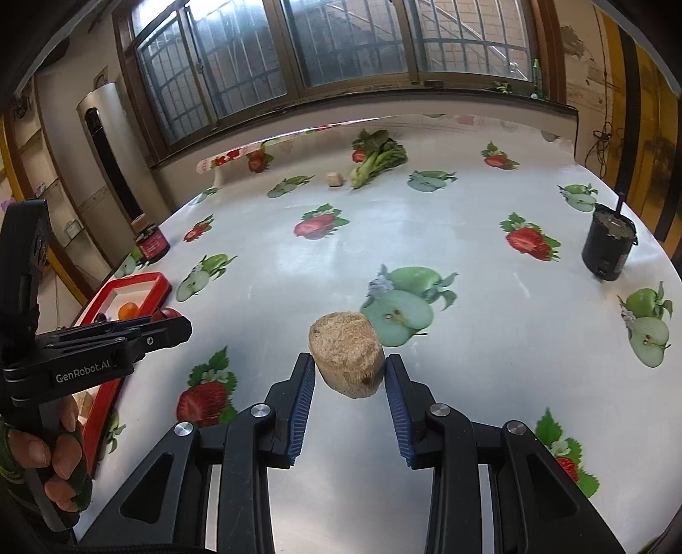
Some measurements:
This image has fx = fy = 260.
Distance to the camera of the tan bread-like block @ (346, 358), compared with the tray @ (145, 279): closer.
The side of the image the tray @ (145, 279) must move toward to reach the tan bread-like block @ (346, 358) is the right.
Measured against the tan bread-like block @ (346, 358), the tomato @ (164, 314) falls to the left in the image.
